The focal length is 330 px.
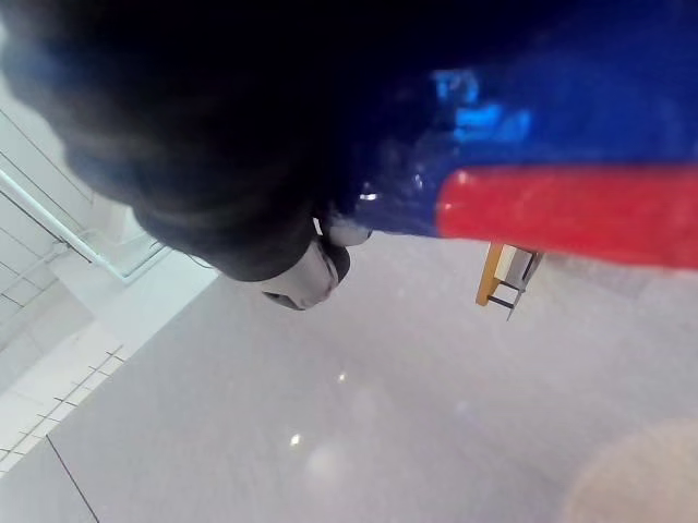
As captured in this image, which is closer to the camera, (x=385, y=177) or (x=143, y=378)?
(x=385, y=177)

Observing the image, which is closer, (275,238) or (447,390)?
(275,238)

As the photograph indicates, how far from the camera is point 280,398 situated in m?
0.857

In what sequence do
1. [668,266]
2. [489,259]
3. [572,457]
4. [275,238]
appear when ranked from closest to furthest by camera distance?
[668,266], [275,238], [489,259], [572,457]

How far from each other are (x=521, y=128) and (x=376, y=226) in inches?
1.41

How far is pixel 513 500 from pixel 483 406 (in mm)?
240

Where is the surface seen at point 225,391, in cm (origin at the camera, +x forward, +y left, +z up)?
(86.2, 30.0, -31.0)

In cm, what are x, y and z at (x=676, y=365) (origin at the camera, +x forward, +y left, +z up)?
(41.0, -42.8, -11.7)

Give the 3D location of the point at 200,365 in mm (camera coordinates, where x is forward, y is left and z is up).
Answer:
(897, 381, -251)

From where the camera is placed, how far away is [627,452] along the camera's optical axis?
0.586 metres

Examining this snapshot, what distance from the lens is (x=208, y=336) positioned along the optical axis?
3.078ft

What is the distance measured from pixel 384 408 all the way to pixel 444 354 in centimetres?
23.1

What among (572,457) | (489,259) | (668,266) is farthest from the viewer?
(572,457)

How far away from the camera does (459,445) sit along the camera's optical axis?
2.739ft

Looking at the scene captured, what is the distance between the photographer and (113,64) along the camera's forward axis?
0.143 feet

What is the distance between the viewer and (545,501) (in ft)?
2.716

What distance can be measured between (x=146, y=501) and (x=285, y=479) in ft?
1.041

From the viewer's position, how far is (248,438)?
807 mm

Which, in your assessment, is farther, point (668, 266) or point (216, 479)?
point (216, 479)

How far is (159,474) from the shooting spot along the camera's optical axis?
30.34 inches

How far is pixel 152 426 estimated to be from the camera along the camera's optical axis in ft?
2.700

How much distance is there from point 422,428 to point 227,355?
554 millimetres

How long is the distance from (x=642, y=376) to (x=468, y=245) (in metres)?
0.299
